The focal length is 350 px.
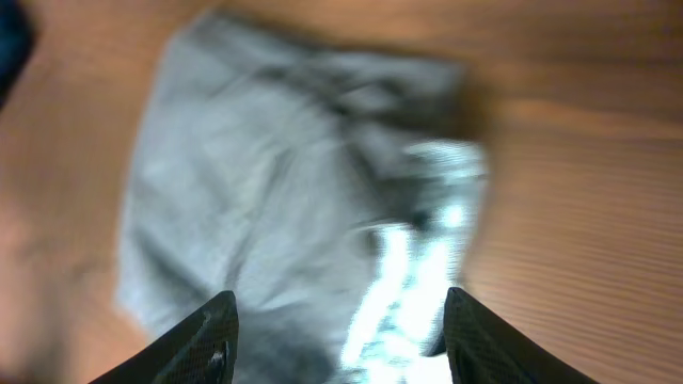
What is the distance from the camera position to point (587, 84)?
214mm

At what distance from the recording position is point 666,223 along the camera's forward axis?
204 millimetres

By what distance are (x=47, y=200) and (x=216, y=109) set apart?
24.4 centimetres

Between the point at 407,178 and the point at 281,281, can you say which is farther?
the point at 281,281

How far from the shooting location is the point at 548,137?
0.728ft

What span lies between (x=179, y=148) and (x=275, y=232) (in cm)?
12.5

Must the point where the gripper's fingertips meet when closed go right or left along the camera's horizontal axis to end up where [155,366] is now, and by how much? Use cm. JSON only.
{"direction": "left", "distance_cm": 3.2}

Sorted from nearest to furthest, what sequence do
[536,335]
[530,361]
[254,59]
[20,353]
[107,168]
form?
[530,361]
[536,335]
[254,59]
[107,168]
[20,353]

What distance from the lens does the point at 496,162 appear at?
0.763ft

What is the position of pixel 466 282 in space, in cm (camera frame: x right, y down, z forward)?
(9.0, 6.4, 24.3)

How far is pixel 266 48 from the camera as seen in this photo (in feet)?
0.933

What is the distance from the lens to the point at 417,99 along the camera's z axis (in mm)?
247

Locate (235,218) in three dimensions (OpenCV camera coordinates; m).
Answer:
(-0.089, 0.024, 0.298)

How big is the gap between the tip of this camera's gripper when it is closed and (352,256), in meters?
0.164

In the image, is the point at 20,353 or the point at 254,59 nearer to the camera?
the point at 254,59

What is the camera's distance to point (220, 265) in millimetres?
304

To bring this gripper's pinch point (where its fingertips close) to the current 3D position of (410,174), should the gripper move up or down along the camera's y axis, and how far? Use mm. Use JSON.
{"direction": "up", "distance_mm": 46}

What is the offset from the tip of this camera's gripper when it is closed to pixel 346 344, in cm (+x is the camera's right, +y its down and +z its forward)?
(0.6, 8.4, 17.2)

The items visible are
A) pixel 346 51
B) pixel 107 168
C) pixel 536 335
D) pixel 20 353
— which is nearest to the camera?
pixel 536 335

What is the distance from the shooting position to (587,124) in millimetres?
215

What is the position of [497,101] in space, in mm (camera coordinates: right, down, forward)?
(107, -59, 231)

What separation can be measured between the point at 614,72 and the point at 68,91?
18.85 inches

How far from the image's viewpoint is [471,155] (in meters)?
0.237

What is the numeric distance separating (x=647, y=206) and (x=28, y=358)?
613mm

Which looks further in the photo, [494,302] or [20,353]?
[20,353]

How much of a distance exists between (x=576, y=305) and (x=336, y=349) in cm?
17.0

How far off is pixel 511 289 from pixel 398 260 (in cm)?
7.8
